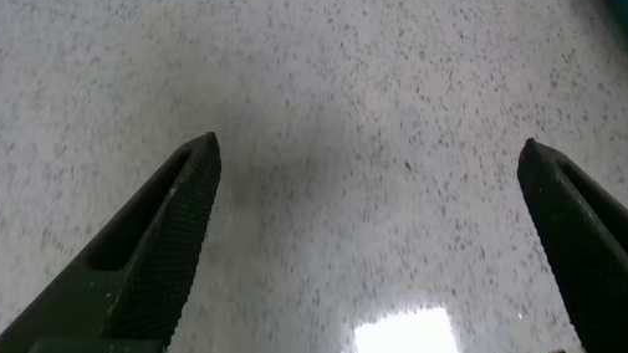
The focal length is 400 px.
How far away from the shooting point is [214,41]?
1.034 ft

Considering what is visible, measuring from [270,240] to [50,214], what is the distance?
0.16m

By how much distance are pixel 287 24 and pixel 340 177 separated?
129mm

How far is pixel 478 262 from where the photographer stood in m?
0.29

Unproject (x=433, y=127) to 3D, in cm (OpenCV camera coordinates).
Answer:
(9.2, -3.8, 30.5)

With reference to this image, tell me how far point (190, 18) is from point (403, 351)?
0.977 feet

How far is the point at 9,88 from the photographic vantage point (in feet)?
1.02

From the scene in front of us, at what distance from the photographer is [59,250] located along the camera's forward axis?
292mm

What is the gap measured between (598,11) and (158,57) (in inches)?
14.23

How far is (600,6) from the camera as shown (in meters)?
0.32

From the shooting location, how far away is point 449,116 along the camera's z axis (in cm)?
30.6

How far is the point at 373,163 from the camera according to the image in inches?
11.85

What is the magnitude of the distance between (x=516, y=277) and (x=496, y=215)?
0.05 metres

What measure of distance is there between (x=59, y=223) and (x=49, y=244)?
16 mm

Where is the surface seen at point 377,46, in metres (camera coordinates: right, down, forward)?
(0.051, -0.103, 0.314)

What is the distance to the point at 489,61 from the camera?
31.3 centimetres

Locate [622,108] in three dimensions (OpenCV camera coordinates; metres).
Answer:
(0.248, -0.054, 0.307)

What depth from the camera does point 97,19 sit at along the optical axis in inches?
12.51
